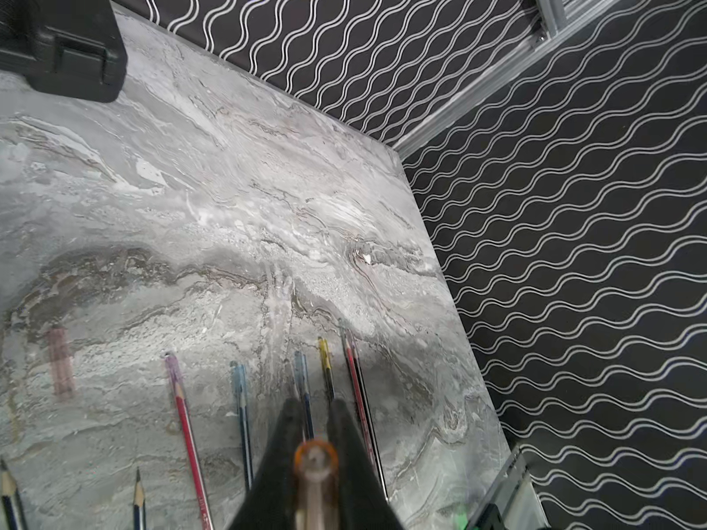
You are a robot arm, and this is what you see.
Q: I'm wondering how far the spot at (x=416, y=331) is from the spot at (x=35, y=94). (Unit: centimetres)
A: 57.5 cm
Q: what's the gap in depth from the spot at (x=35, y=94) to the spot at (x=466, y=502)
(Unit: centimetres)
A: 26.6 cm
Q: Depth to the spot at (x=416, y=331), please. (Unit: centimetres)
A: 56.1 cm
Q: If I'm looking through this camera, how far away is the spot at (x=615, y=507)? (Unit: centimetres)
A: 59.3 cm
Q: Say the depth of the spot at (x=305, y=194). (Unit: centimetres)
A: 46.2 cm
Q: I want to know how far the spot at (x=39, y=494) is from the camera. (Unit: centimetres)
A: 16.6 cm
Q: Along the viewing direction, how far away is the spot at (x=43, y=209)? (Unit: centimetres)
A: 20.6 cm
